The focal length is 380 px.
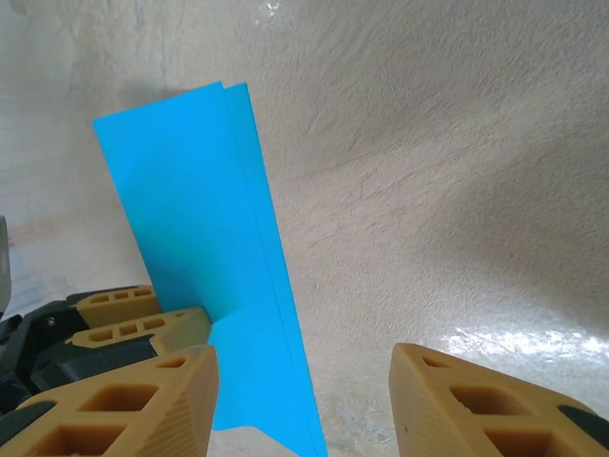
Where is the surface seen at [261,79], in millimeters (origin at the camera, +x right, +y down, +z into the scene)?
(-14, -52, 132)

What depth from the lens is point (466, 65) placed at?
0.288ft

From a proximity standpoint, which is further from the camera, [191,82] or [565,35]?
[191,82]

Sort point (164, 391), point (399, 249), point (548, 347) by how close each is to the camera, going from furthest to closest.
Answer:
point (399, 249), point (548, 347), point (164, 391)

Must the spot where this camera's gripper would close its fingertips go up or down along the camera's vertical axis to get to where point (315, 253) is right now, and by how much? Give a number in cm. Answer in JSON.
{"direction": "up", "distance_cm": 2.3}

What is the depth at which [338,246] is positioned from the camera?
0.135 metres

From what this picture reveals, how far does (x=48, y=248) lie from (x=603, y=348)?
1.724 ft

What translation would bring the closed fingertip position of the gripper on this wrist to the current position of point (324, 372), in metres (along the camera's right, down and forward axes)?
(0.009, 0.032, 0.073)

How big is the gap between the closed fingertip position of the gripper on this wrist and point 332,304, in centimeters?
5.5

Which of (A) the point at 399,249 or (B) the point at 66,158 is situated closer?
(A) the point at 399,249

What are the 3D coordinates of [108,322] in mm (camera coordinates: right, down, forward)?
(-109, 54, 210)

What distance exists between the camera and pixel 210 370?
8.9 centimetres

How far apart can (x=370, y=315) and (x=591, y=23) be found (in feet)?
0.332

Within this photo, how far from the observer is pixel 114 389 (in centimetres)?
7.2

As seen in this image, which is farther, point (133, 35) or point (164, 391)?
point (133, 35)

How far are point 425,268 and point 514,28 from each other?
0.217ft

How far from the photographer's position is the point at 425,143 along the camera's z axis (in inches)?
3.97

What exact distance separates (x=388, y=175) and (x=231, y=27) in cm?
7.8

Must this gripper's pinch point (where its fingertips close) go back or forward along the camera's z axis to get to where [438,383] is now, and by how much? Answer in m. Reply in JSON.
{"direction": "back", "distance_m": 0.023}

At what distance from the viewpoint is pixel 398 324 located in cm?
12.9

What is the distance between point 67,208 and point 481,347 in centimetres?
35.6

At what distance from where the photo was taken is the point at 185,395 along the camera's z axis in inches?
2.82

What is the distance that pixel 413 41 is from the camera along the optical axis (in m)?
0.094

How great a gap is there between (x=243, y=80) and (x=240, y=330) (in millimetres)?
124

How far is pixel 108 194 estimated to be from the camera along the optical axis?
0.857 feet

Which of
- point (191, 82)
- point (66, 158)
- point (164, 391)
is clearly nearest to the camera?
point (164, 391)

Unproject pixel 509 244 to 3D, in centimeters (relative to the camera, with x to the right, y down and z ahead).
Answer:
(5.3, 0.5, 9.6)
